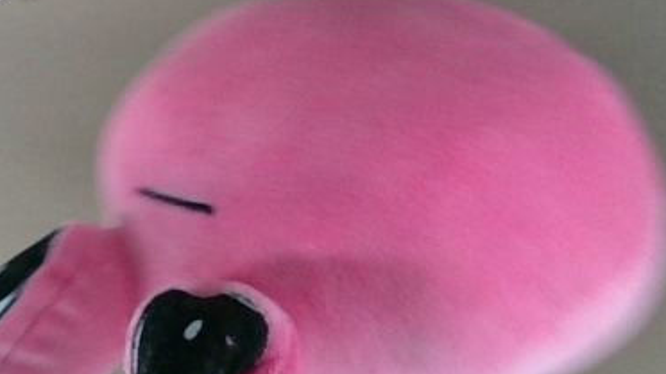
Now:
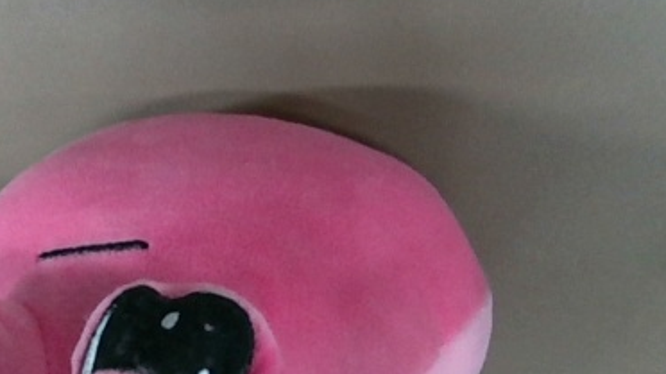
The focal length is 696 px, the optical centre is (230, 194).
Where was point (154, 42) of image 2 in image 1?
out of view
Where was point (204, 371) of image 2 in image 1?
moved
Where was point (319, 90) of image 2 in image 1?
out of view
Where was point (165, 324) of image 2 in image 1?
moved
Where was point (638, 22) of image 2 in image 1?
out of view
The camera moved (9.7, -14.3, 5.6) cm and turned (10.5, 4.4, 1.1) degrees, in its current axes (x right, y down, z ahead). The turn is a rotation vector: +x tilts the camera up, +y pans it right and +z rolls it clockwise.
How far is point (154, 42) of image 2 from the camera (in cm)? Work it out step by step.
Same point in image 1: out of view, so can't triangulate
Depth by eye: about 29.3 cm
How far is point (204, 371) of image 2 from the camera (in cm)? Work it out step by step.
Same point in image 1: it moved, so can't triangulate
Depth by eye: about 14.2 cm
